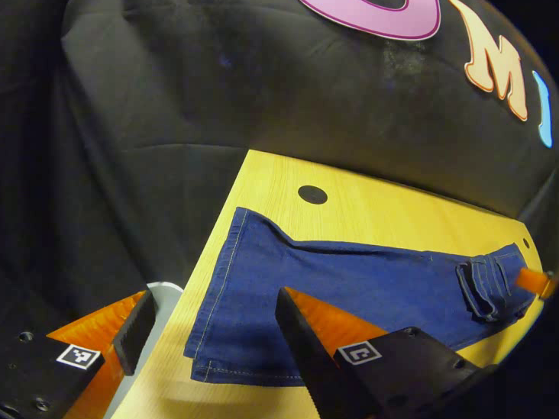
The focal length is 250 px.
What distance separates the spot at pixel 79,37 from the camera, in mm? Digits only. 228
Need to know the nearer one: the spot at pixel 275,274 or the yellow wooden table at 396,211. spot at pixel 275,274
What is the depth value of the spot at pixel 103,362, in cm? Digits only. 5.5
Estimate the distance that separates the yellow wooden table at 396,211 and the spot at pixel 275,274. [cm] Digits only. 29.4
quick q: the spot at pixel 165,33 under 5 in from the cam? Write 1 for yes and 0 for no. 0
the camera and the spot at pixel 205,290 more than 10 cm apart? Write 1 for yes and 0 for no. 1
